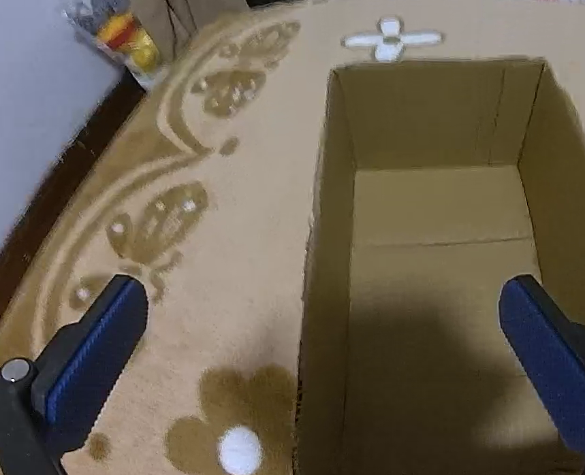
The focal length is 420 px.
- deeper object, the spot at <466, 148> vs the spot at <152, 57>: the spot at <152, 57>
- the spot at <122, 81> depth value: 48 inches
- 3D distance between the spot at <339, 96> and the spot at <152, 57>: 41 inches
